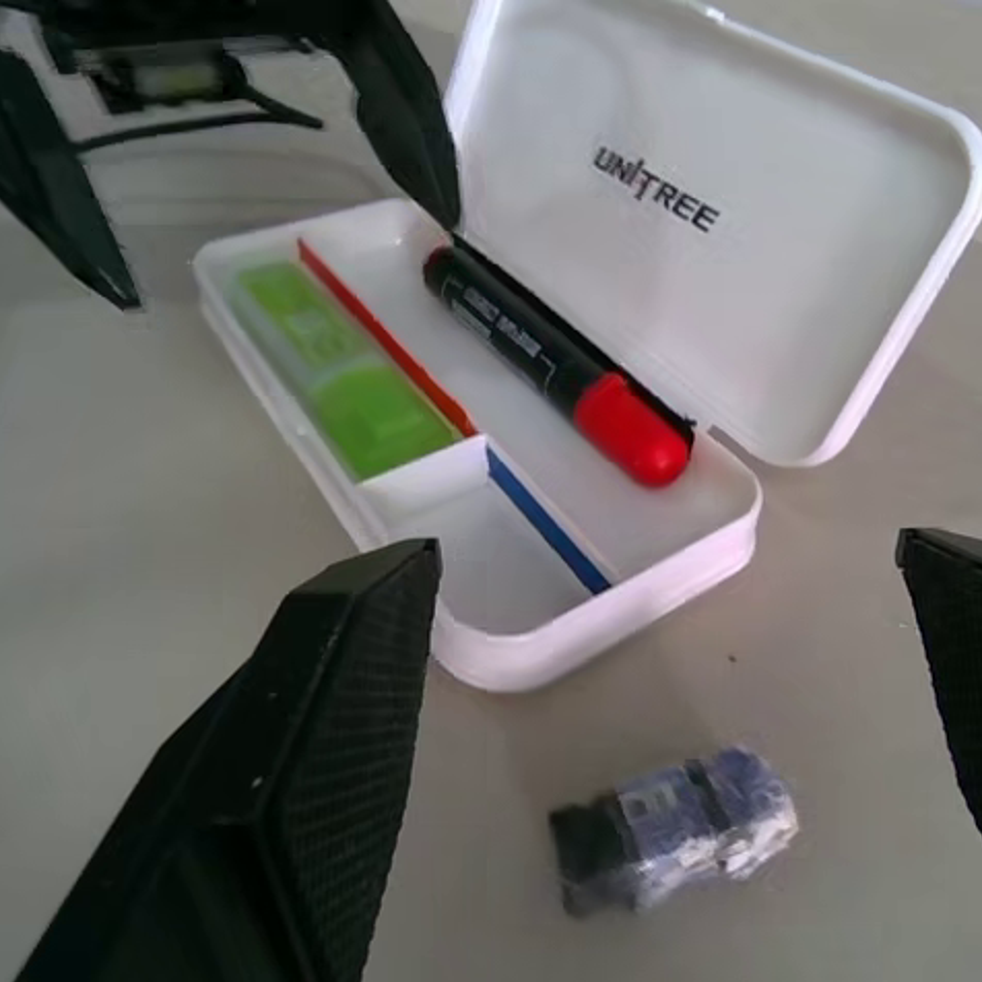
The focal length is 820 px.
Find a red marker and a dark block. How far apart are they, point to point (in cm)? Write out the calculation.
Red marker: pixel (547, 359), depth ≈ 23.5 cm
Dark block: pixel (669, 828), depth ≈ 14.1 cm
Offset in the image plane ≈ 10.1 cm
Depth offset = 23.5 − 14.1 = 9.4 cm
Total distance = √(offset in the image plane² + depth offset²) = √(10.1² + 9.4²) = 13.8 cm
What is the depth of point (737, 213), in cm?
21.1
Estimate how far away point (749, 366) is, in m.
0.211
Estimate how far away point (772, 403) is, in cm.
20.6
